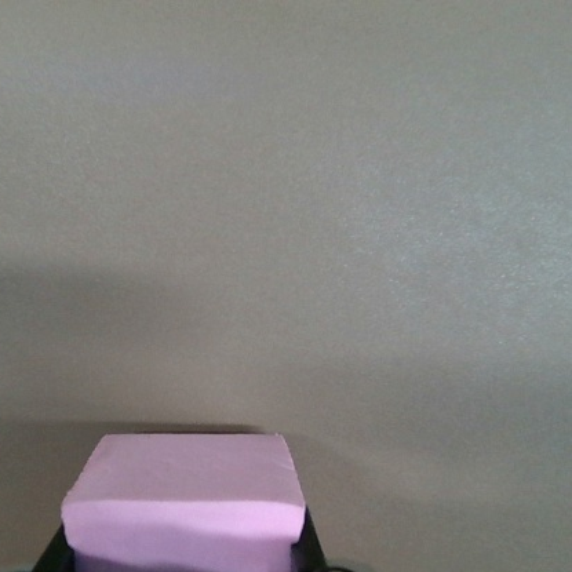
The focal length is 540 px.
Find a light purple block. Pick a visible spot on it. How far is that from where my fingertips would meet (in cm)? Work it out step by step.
Where the fingertips would meet: pixel (190, 527), depth ≈ 16.4 cm
Light purple block: pixel (184, 523), depth ≈ 12.8 cm
Ahead = object depth - fingertip depth = 12.8 - 16.4 = -3.6 cm
Right of the fingertips ≈ 0.1 cm
Down from the fingertips ≈ -1.4 cm
Straight-line distance = sqrt(ahead^2 + right^2 + down^2) = sqrt((-3.6)^2 + 0.1^2 + (-1.4)^2) = 3.9 cm
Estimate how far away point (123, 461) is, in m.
0.152
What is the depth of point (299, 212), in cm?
19.1
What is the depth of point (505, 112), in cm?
18.4
